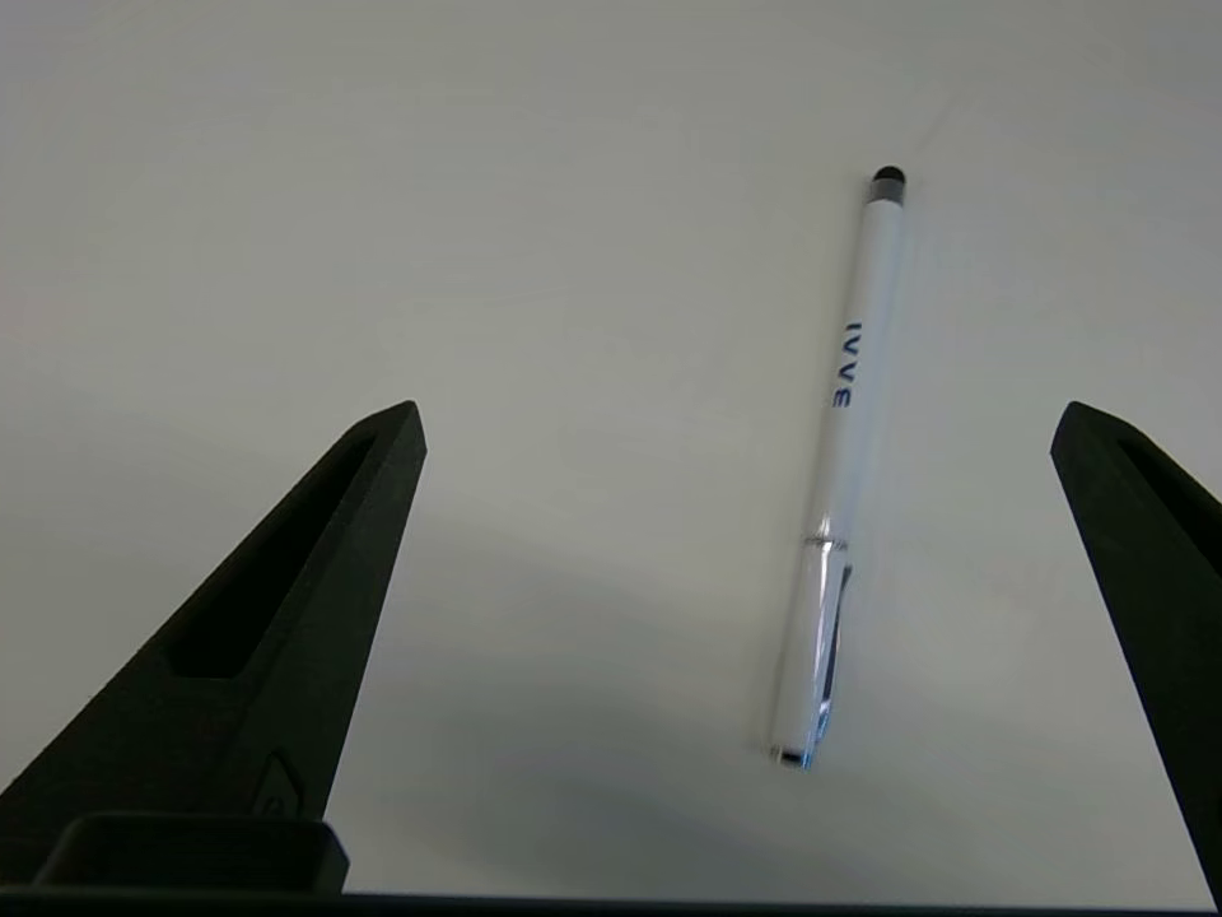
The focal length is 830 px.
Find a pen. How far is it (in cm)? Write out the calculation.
Location: (849, 446)
Opposite edges: (790, 764), (889, 166)
Size in the image = sqrt((889 - 790)^2 + (764 - 166)^2) = 606 px
Physical size ≈ 18.4 cm
Depth = focal length * physical size / size in the image = 830 * 18.4 / 606 = 25.2 cm
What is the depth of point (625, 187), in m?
0.27
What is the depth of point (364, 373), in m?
0.26
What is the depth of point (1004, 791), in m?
0.22
